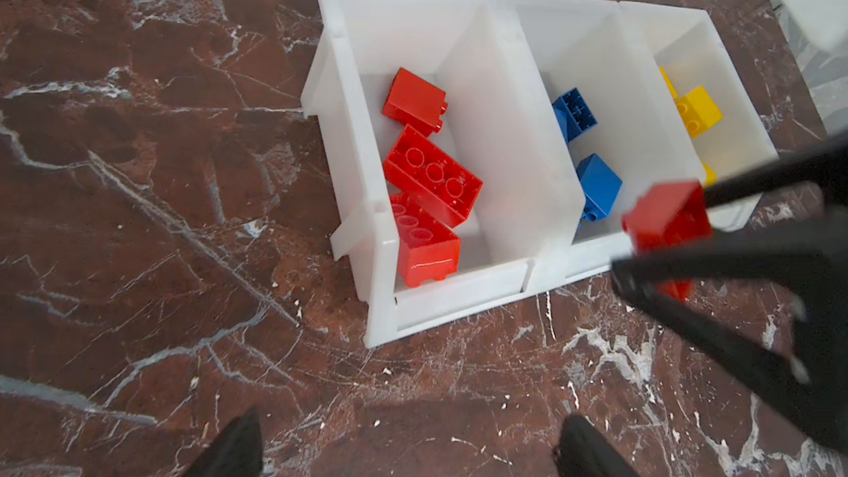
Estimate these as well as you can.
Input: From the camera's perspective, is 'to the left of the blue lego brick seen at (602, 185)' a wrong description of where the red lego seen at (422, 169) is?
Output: no
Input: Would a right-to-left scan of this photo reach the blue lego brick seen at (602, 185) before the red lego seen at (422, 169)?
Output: yes
